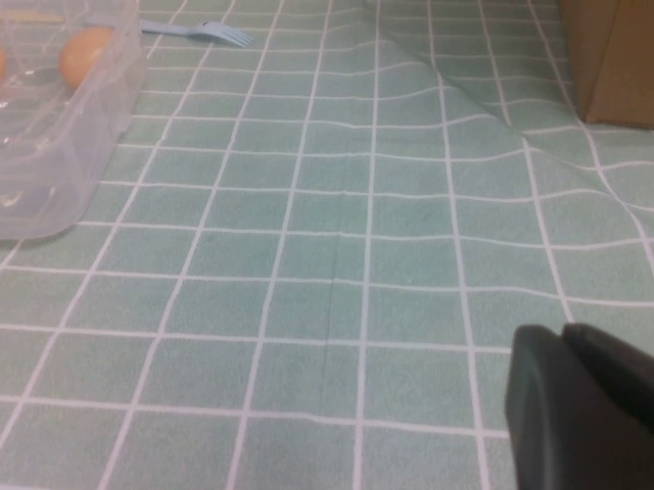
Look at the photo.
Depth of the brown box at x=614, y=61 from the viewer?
About 388mm
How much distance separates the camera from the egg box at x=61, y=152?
About 312mm
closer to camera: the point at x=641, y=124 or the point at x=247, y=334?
The point at x=247, y=334
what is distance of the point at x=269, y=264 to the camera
About 322mm
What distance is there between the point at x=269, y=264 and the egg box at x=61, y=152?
About 118mm
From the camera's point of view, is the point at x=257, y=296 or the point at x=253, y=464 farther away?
The point at x=257, y=296
